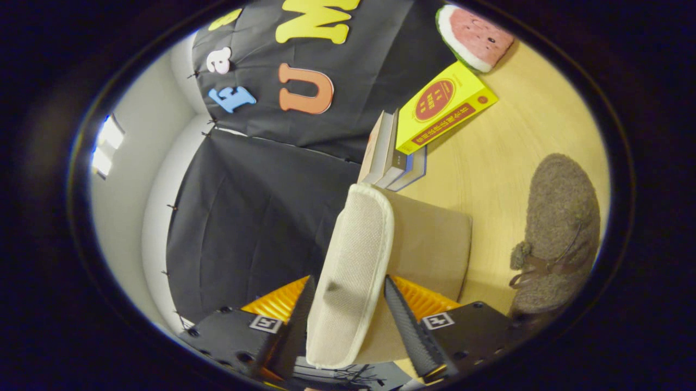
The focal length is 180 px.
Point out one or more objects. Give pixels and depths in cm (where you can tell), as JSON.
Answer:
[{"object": "wooden table", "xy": [499, 163], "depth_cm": 17.2}, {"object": "fuzzy brown shoe", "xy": [560, 234]}, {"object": "storage box", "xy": [435, 244], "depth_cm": 16.3}, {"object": "yellow book", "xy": [442, 106], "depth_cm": 26.3}]

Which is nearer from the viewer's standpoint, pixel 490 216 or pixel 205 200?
pixel 490 216

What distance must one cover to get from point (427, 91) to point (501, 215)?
1.195 ft

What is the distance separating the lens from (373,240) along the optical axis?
0.420 feet

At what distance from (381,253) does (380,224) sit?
2.5 cm

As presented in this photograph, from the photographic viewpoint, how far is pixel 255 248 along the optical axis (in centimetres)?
92.5

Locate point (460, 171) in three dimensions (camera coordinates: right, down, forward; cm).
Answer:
(18.5, -5.2, 25.7)

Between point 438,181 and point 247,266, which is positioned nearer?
point 438,181

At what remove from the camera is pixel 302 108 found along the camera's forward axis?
77.9cm

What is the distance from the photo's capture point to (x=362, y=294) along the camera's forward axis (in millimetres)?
111

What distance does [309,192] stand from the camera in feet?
3.435

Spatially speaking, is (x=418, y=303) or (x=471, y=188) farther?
(x=471, y=188)

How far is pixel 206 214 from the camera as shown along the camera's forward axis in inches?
34.13

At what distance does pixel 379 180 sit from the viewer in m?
0.483

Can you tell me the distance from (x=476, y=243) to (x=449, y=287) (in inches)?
2.99

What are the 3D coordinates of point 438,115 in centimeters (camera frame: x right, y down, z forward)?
(16.4, -18.3, 27.0)

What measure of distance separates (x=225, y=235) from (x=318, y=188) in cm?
72.8

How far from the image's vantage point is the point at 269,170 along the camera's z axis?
1.050 meters
